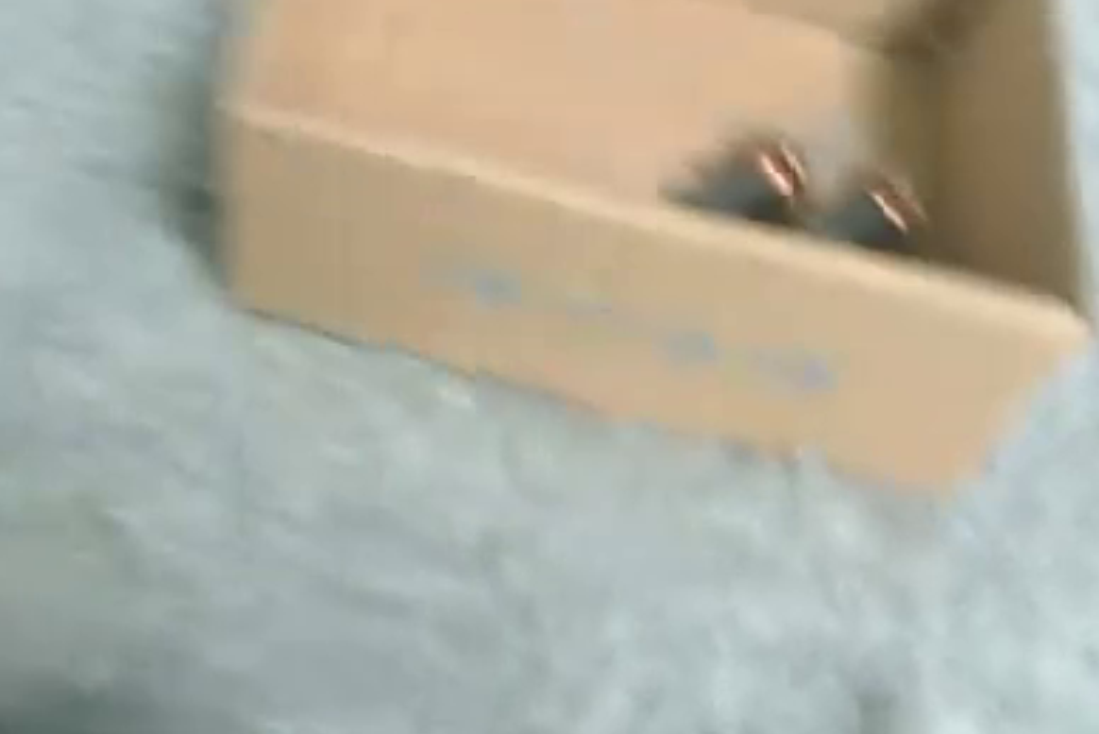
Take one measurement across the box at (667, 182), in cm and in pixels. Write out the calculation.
Actual size ≈ 15.9 cm
Edges: (222, 182), (1072, 182)
Size in the image = 1072 − 222 = 850 px
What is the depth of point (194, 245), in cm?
26.8
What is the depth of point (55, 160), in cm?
27.6
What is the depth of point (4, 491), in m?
0.23
